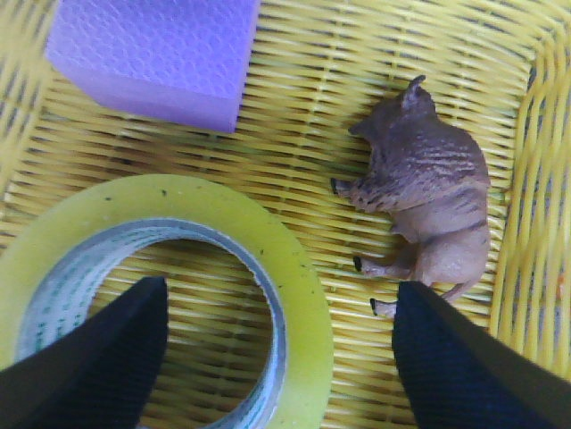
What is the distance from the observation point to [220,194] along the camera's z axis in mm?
148

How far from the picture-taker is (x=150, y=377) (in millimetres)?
108

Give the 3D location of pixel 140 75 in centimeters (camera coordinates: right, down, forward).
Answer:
(-4.5, -4.1, 14.1)

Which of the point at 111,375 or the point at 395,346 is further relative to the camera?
the point at 395,346

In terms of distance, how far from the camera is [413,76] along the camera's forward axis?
204 millimetres

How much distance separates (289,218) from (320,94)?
5.9cm

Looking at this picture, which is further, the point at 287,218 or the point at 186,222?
the point at 287,218

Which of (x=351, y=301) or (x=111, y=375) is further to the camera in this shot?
(x=351, y=301)

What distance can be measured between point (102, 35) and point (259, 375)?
0.14 m

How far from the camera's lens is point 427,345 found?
0.345 ft

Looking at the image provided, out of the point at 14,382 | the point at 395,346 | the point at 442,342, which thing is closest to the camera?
the point at 14,382

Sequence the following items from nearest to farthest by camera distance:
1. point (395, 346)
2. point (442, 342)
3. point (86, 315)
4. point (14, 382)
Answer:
point (14, 382)
point (442, 342)
point (395, 346)
point (86, 315)

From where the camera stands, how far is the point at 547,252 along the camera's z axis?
18.0 centimetres

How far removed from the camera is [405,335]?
0.12 m

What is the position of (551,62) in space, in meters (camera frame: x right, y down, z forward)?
(0.122, -0.064, 0.201)

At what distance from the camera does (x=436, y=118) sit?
183mm

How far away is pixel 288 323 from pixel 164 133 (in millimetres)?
103

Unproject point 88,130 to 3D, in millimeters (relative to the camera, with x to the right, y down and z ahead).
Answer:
(-85, -32, 194)

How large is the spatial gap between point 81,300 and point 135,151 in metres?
0.07

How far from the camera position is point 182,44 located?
0.471ft

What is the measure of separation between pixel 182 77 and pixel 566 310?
0.535 feet

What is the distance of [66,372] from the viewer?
75 millimetres

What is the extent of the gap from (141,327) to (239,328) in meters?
0.09
